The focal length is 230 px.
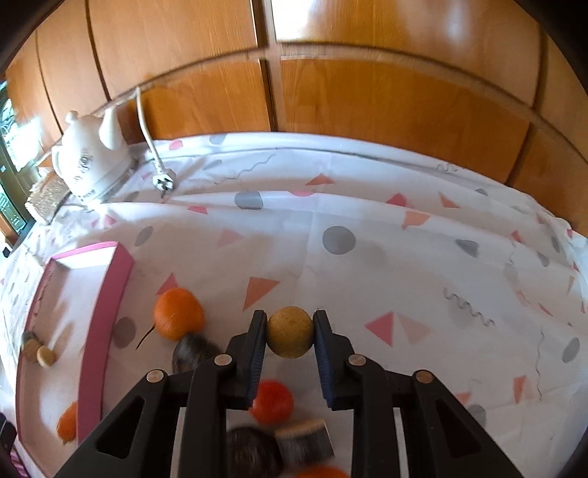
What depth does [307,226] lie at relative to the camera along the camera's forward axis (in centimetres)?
21.2

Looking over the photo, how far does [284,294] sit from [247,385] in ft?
0.369

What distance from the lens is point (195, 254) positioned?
8.13 inches

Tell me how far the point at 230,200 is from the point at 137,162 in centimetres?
30.9

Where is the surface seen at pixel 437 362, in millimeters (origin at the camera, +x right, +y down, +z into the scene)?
(114, 81, 133)

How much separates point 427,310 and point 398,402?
124mm

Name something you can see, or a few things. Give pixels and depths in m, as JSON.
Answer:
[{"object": "pink tray", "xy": [107, 302], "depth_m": 0.157}, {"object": "red fruit", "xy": [273, 401], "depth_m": 0.113}, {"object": "small round yellow fruit", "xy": [291, 340], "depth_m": 0.102}]

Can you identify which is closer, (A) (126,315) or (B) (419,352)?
(B) (419,352)

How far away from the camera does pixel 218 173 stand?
0.941 ft

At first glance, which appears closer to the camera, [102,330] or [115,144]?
[102,330]

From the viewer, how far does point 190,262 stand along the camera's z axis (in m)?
0.201

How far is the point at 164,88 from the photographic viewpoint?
0.263 metres

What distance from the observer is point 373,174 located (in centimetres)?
24.6

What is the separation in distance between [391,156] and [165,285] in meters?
0.305

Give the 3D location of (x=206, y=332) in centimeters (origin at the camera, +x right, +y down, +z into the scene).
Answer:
(-6.5, 5.9, 16.3)

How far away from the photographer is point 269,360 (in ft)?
0.488

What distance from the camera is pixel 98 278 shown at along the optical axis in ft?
0.637

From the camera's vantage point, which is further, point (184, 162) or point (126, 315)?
point (184, 162)
